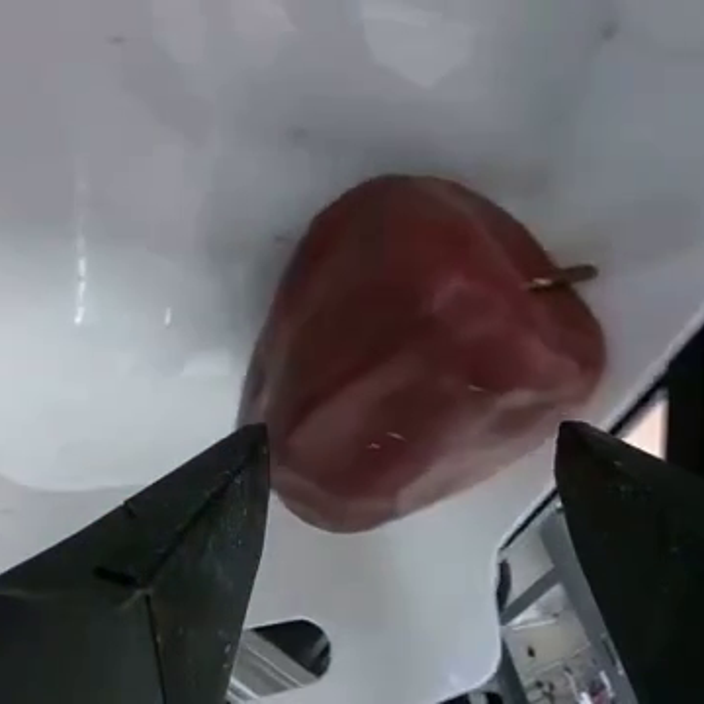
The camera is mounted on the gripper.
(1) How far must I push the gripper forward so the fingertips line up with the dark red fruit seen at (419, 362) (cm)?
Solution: 1.2
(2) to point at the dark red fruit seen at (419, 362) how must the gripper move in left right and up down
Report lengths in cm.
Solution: 0.2 left; 1.3 up
